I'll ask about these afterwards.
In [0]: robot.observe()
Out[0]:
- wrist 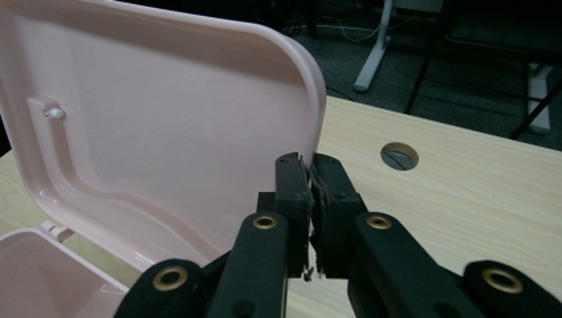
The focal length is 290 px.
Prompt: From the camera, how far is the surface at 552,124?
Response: about 123.7 centimeters

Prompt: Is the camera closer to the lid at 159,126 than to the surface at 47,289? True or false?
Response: true

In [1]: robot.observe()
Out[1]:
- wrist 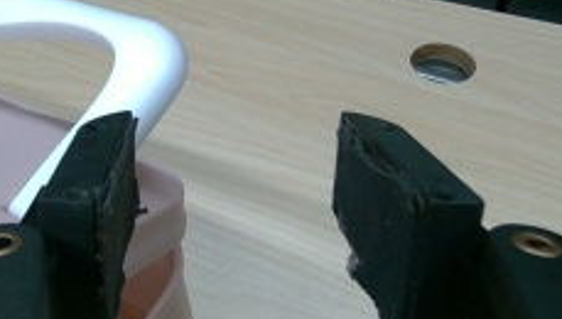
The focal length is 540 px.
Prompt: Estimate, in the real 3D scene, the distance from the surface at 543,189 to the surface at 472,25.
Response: about 17.5 centimeters

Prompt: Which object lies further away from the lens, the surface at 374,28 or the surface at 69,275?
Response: the surface at 374,28

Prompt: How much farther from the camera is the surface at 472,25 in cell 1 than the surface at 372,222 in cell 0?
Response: 42.0 centimeters

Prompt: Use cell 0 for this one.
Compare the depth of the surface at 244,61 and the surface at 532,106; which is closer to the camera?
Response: the surface at 244,61

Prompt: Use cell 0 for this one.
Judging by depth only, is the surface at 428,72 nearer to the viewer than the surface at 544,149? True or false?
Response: false

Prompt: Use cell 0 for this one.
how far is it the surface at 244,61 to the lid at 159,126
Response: about 8.3 centimeters

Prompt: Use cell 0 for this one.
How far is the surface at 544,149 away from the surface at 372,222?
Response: about 45.8 centimeters

